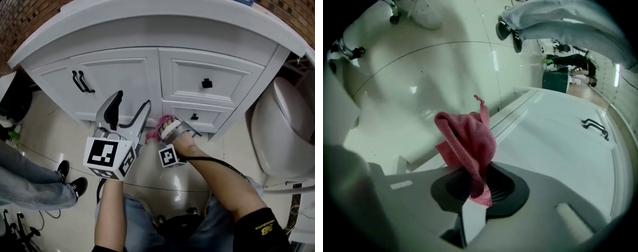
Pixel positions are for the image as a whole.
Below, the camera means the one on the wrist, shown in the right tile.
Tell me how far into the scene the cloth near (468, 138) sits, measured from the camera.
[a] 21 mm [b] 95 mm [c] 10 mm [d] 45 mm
b
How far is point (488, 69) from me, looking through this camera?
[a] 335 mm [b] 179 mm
a
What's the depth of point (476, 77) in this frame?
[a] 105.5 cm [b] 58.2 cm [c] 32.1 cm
c
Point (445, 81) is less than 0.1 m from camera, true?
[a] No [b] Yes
a
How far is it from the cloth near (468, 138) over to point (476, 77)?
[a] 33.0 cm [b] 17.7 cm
a
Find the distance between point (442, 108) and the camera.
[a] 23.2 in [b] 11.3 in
b
